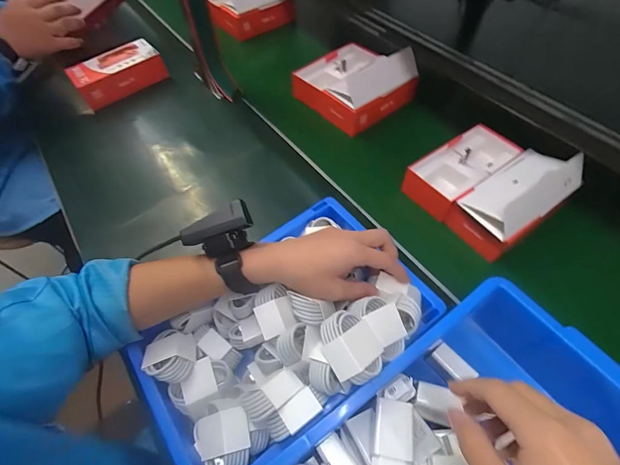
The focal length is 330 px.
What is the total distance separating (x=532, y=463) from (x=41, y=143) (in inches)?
35.46

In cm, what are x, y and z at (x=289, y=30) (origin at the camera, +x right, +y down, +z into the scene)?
(-5.5, -54.4, 89.4)

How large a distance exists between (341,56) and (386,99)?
0.585 ft

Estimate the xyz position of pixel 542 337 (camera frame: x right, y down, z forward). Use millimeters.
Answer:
(237, 107, 337)

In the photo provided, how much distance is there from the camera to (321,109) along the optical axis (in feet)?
2.177

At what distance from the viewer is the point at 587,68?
1081 millimetres

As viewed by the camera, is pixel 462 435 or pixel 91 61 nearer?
pixel 462 435

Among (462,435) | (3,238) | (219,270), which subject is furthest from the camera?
(3,238)

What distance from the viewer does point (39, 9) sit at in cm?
65.8

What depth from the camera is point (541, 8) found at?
1.047m

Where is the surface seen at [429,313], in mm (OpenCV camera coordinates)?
(133, 90, 369)

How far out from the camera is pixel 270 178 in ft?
1.893

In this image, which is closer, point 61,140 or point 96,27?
point 61,140

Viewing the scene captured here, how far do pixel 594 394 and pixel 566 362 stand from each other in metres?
0.035

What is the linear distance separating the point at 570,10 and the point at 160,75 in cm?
122.0

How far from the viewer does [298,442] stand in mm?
284

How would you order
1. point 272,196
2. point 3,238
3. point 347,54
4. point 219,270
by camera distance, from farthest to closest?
1. point 3,238
2. point 347,54
3. point 272,196
4. point 219,270

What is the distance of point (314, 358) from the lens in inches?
12.54

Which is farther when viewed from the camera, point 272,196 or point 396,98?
point 396,98

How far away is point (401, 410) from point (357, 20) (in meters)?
0.923

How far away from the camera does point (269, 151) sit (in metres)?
0.619

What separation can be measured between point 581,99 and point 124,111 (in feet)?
4.582

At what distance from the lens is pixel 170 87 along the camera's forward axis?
2.479 ft
